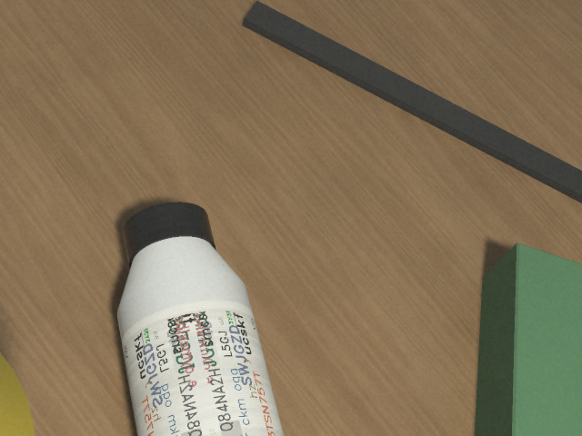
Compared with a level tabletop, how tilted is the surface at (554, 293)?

About 0 degrees.

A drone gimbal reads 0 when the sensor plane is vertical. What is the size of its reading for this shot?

About 53 degrees.

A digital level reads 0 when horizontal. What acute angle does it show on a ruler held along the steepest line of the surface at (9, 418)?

About 56 degrees.

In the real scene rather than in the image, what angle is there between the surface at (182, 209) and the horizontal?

About 9 degrees.

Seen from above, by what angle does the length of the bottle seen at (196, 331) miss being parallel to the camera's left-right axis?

About 75 degrees.

